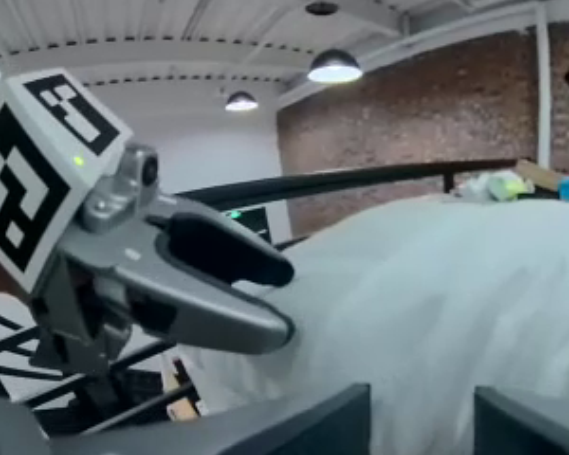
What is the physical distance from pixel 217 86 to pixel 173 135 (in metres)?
1.297

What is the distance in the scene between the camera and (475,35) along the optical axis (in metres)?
2.341

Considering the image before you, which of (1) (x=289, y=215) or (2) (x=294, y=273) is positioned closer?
(2) (x=294, y=273)

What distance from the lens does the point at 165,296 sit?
135 millimetres

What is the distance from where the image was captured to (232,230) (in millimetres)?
217

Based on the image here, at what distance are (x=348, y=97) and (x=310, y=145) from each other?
4.735 feet

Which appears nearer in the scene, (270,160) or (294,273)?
(294,273)

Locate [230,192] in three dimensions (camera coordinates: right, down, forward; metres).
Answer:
(-0.162, -0.103, 0.916)

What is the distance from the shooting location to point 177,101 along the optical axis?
18.409 ft

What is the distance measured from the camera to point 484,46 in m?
2.301

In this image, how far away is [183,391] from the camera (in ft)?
2.951

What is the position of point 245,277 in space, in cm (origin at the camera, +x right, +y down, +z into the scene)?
(-3.0, 3.7, 22.8)

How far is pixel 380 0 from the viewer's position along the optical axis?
2.907 meters

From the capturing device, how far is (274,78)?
20.533 feet

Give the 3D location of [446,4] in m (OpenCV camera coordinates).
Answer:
(1.653, -2.827, 2.654)

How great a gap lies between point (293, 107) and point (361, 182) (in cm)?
547.3

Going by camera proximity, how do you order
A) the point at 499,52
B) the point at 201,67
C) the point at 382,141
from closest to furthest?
the point at 499,52 → the point at 382,141 → the point at 201,67

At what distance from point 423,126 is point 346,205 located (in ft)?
6.948

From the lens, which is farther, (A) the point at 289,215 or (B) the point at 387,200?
(A) the point at 289,215

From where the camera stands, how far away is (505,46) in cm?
208.8

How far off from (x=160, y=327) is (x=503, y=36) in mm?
3571

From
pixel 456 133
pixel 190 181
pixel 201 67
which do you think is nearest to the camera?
pixel 456 133

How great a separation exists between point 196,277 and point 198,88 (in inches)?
254.07
